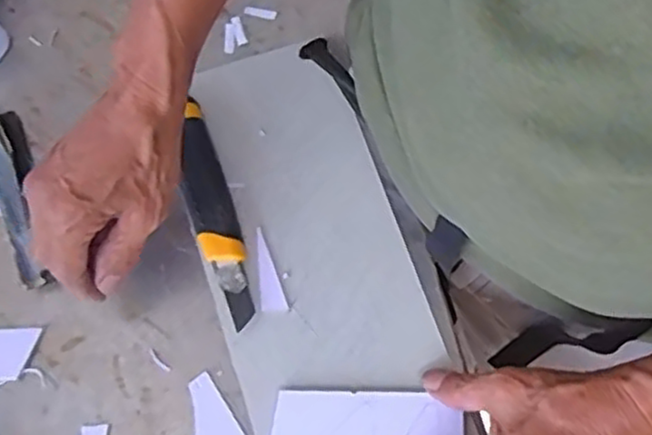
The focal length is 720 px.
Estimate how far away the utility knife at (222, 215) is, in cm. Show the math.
Opposite edges: (187, 101), (250, 321)
True span across the line of sight: about 15.9 cm
Apparent span = sqrt((250 - 187)^2 + (321 - 101)^2) = 229 px
Distance = focal length * true span / apparent span = 720 * 15.9 / 229 = 50.0 cm
